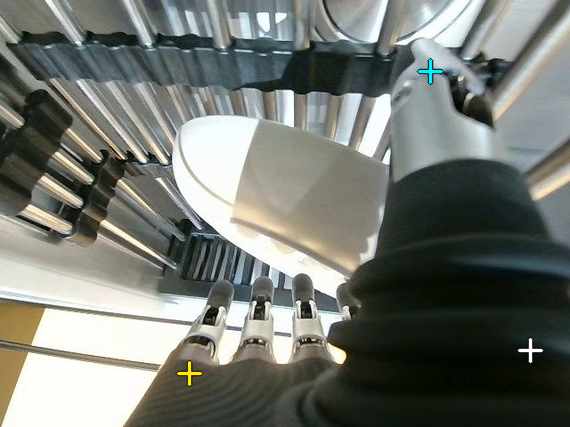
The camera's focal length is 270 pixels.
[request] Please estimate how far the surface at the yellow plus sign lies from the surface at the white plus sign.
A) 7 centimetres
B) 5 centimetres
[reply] A)
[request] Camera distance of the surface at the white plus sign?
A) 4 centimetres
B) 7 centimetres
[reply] A)
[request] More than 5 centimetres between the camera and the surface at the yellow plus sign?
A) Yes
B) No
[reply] A)
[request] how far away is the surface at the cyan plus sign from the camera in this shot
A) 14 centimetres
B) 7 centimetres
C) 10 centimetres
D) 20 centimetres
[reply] B)
